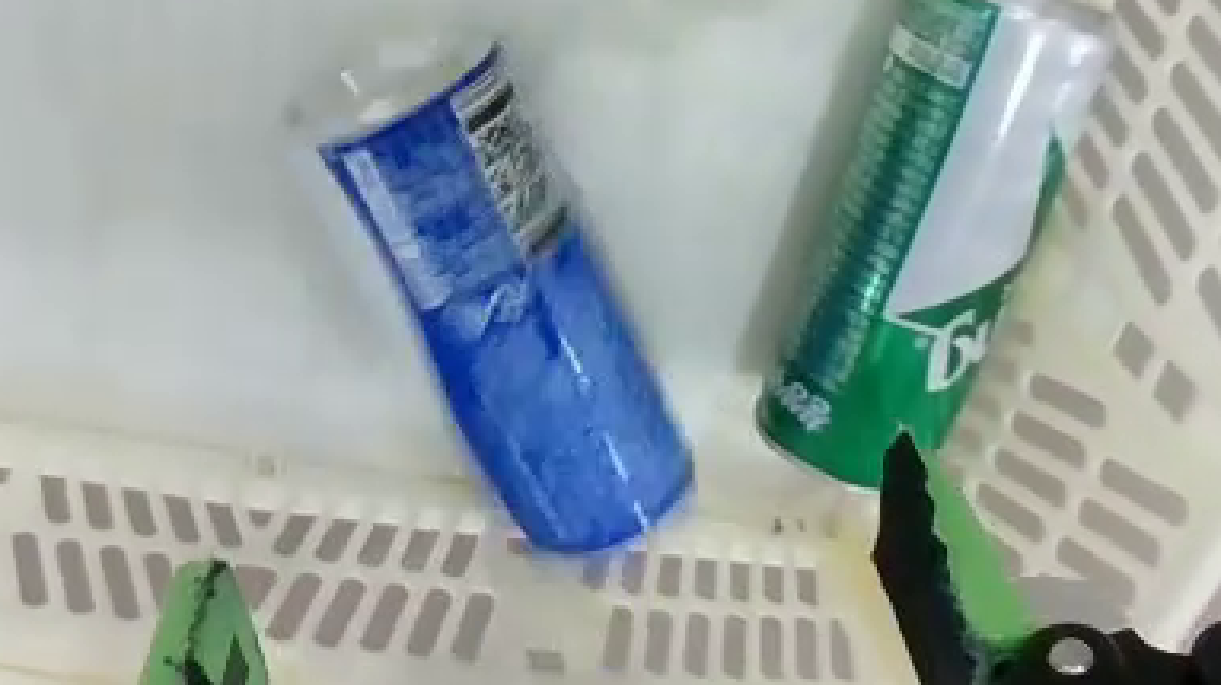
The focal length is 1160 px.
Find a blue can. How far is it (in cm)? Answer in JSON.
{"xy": [498, 291], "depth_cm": 25.3}
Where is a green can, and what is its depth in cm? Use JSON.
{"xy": [935, 230], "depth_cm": 25.6}
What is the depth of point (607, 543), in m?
0.284
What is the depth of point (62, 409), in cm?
30.6
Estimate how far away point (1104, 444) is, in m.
0.240
